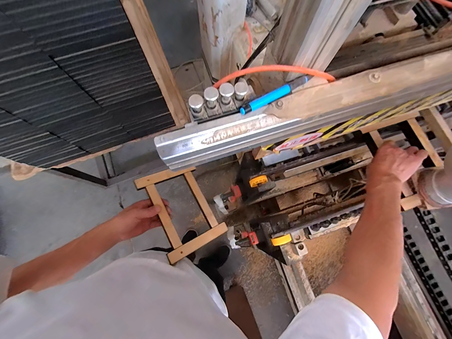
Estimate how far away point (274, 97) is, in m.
0.275
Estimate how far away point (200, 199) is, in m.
0.542
